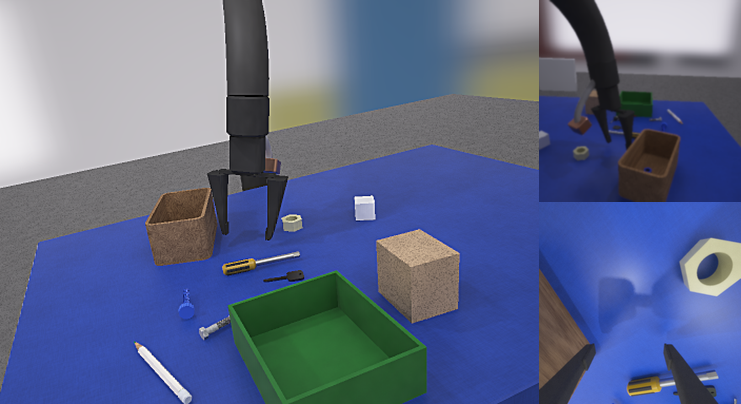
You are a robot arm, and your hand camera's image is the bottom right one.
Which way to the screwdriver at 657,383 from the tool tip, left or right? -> right
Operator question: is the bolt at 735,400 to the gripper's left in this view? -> no
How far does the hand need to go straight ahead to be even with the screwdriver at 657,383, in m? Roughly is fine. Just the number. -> 0.01
